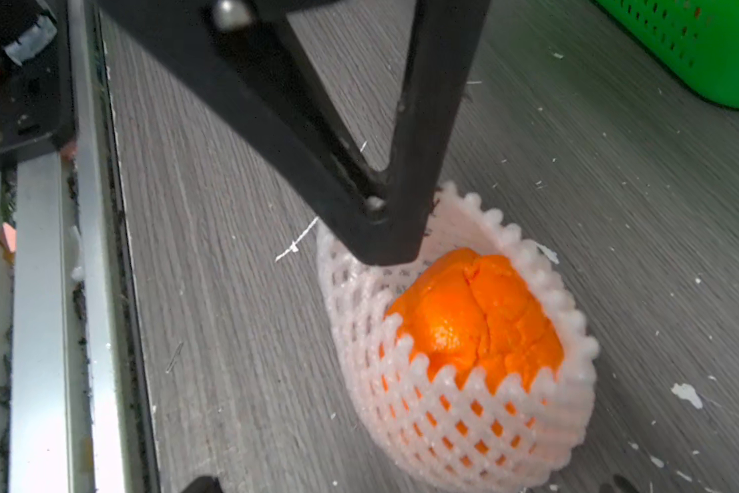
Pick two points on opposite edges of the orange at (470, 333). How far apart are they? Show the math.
Physical size ≈ 3.3 cm
Edges: (429, 359), (532, 294)
Apparent size = √((532 − 429)² + (359 − 294)²) = 122 px
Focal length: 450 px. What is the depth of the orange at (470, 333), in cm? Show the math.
Depth = focal length × physical size ÷ apparent size = 450 × 3.3 ÷ 122 = 12.2 cm
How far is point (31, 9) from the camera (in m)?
0.28
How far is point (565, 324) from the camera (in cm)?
11.8
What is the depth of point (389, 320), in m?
0.13
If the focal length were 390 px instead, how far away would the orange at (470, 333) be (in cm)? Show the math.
Depth = focal length × physical size ÷ apparent size = 390 × 3.3 ÷ 122 = 10.5 cm
